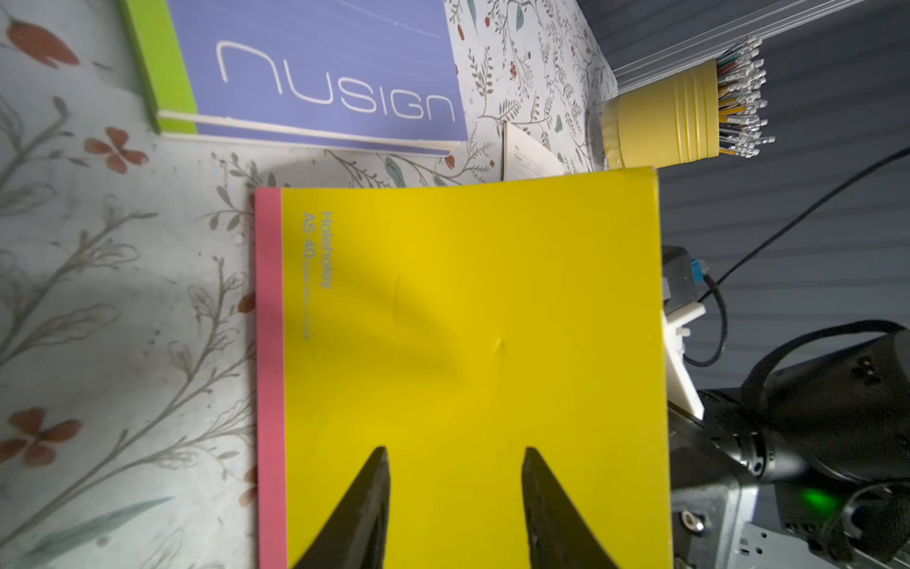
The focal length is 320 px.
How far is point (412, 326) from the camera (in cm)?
11.2
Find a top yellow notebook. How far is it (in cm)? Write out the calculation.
Position in the image: (462, 398)
Endpoints: (257, 380), (663, 368)
Apparent span = √((663 - 257)² + (380 - 368)²) = 406 px
Physical span ≈ 14.1 cm
Distance = focal length × physical span / apparent span = 320 × 14.1 / 406 = 11.1 cm
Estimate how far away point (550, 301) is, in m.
0.110
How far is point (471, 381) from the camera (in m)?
0.112
